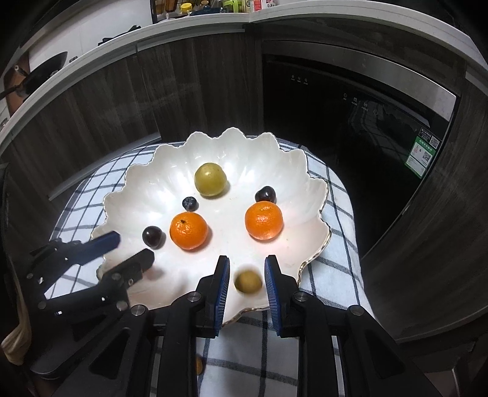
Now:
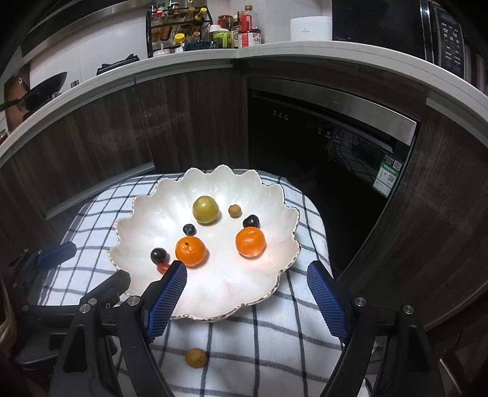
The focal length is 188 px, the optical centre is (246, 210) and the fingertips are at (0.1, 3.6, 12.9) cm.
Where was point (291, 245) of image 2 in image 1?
[317, 228]
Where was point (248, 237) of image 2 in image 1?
[261, 214]
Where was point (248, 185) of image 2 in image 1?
[263, 151]
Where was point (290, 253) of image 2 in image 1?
[317, 238]
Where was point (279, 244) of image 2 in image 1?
[301, 225]
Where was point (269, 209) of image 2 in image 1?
[289, 180]
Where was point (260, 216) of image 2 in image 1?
[277, 189]
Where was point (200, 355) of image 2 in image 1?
[197, 361]
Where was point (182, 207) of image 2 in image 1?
[184, 176]
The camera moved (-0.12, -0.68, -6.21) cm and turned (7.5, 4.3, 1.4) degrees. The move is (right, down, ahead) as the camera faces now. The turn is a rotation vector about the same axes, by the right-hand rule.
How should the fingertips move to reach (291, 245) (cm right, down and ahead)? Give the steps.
Same point in image 1: (317, 228)
Lens distortion: too large to triangulate
Depth ~ 23.7 cm
Right of the camera ~ 5.9 cm
Down from the camera ~ 4.6 cm
Offset = (right, down, depth) - fingertips = (5.9, 4.6, 23.7) - (0.1, 3.6, 12.9) = (5.8, 1.0, 10.8) cm
Would the fingertips close on that exact spot? no
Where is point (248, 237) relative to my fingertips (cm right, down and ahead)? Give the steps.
Same point in image 1: (261, 214)
Lens distortion: small
Corrected for the turn = (261, 214) rotated by (-7.5, -4.3, -1.4) degrees = (247, 239)
Disparity in y = 239 - 237 = 2 px, too small to triangulate
Depth ~ 27.0 cm
Right of the camera = (x - centre x) * depth / focal length = (248 - 246) * 27.0 / 188 = 0.3 cm
Down from the camera = (y - centre y) * depth / focal length = (237 - 210) * 27.0 / 188 = 3.9 cm
Offset = (right, down, depth) - fingertips = (0.3, 3.9, 27.0) - (0.1, 3.6, 12.9) = (0.2, 0.3, 14.1) cm
Would the fingertips close on that exact spot? no
